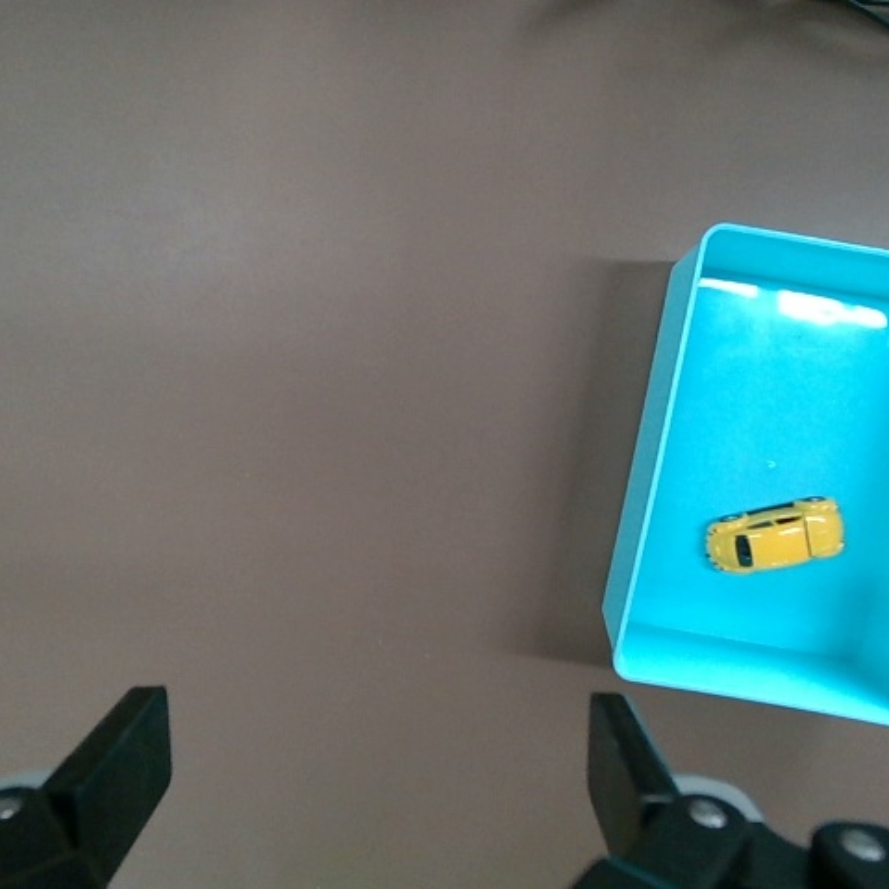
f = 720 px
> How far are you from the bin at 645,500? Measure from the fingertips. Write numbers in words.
Thirty-seven centimetres.
